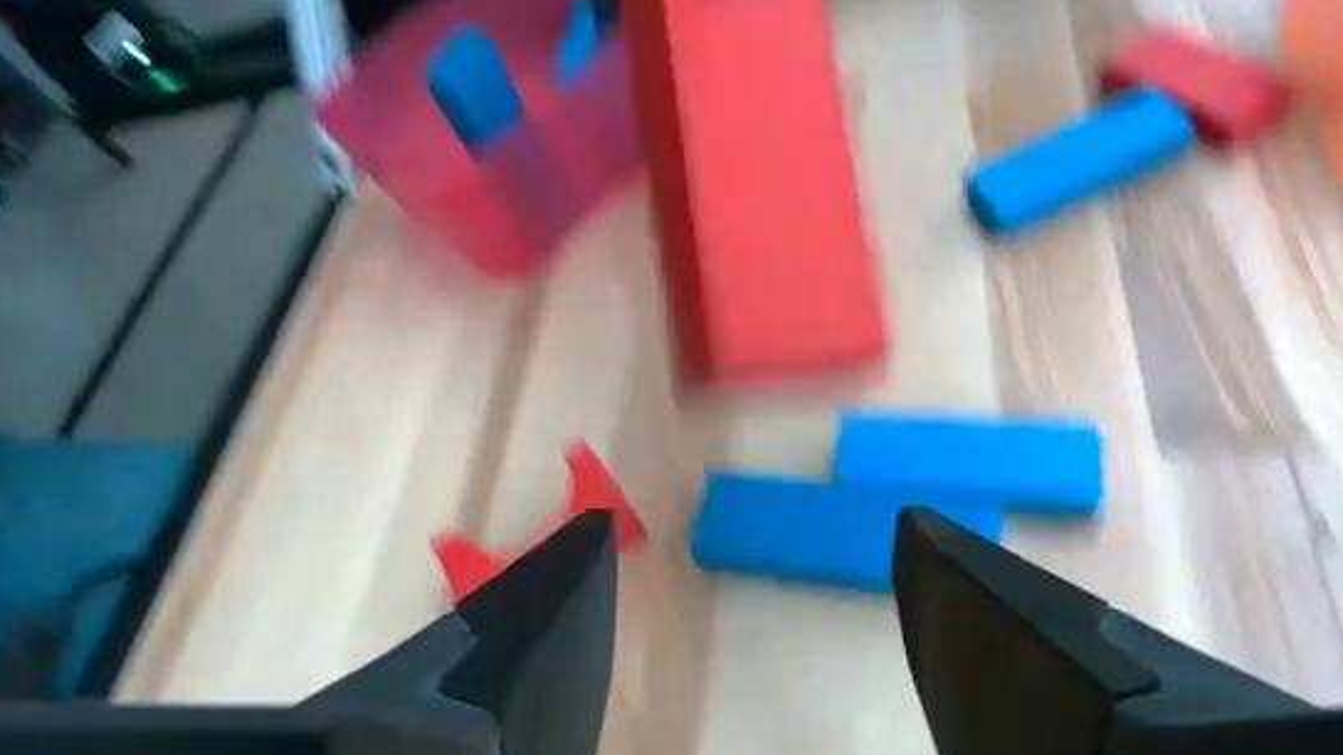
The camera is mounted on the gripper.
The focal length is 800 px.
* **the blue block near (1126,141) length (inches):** 3
